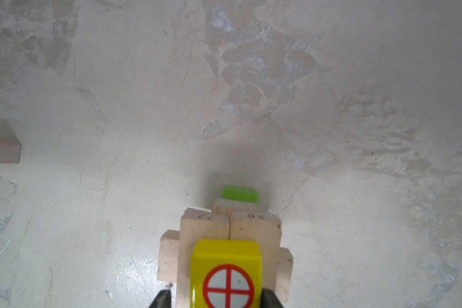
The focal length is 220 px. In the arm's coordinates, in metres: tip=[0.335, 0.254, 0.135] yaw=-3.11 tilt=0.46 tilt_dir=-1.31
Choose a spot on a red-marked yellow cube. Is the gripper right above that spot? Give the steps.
Red-marked yellow cube: pixel (225, 282)
Going straight down, the gripper lands at: (213, 307)
Offset right in the image ≈ 0.004 m
Offset up in the image ≈ 0.012 m
Image right, in the arm's axes = (cos(yaw), sin(yaw)) = (cos(-3.11), sin(-3.11)) = (-1.000, -0.032)
Image up, in the arm's axes = (-sin(yaw), cos(yaw)) = (0.032, -1.000)
Move = offset right × image right + offset up × image up = 0.004 × (-1.000, -0.032) + 0.012 × (0.032, -1.000) = (-0.004, -0.012) m
New position = tip + move = (0.335, 0.254) + (-0.004, -0.012) = (0.331, 0.242) m
Length of the move = √((-0.004)² + (-0.012)²) = 0.013 m
Lined up (within 0.02 m)? 0.013 < 0.02, so yes
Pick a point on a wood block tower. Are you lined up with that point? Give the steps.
Wood block tower: pixel (253, 231)
Going straight down, the gripper lands at: (213, 307)
Offset right in the image ≈ 0.017 m
Offset up in the image ≈ 0.026 m
Image right, in the arm's axes = (cos(yaw), sin(yaw)) = (cos(-3.11), sin(-3.11)) = (-1.000, -0.032)
Image up, in the arm's axes = (-sin(yaw), cos(yaw)) = (0.032, -1.000)
Move = offset right × image right + offset up × image up = 0.017 × (-1.000, -0.032) + 0.026 × (0.032, -1.000) = (-0.016, -0.027) m
New position = tip + move = (0.335, 0.254) + (-0.016, -0.027) = (0.319, 0.227) m
Length of the move = √((-0.016)² + (-0.027)²) = 0.031 m
Lined up (within 0.02 m)? 0.031 ≥ 0.02, so no
